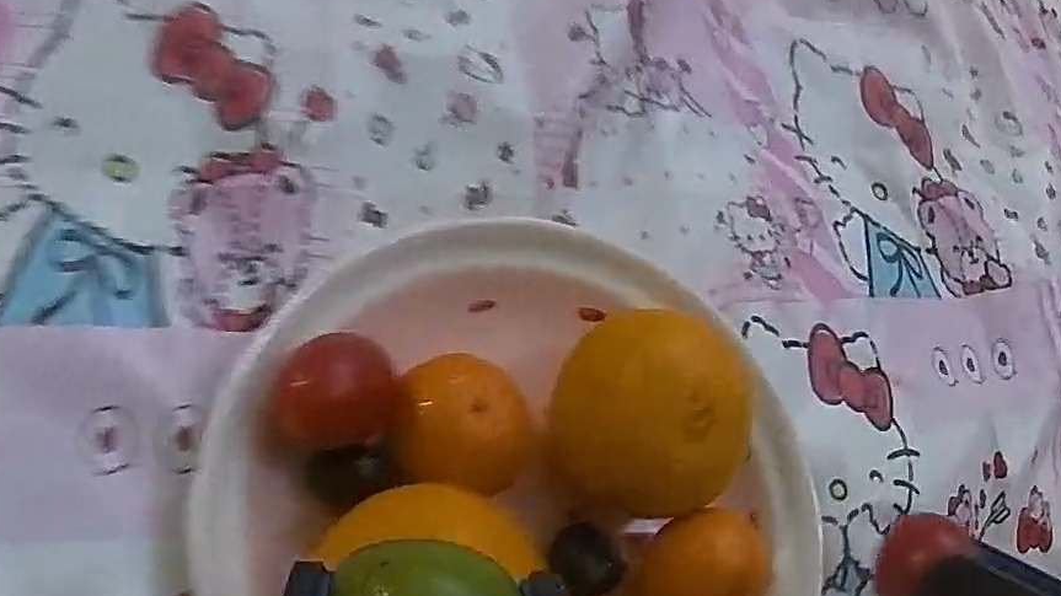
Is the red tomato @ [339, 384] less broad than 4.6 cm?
Yep.
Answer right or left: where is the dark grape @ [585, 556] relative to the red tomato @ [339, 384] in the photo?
Right.
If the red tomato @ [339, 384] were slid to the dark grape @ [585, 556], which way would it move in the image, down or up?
Down.
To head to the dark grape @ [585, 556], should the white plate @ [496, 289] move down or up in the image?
Down.
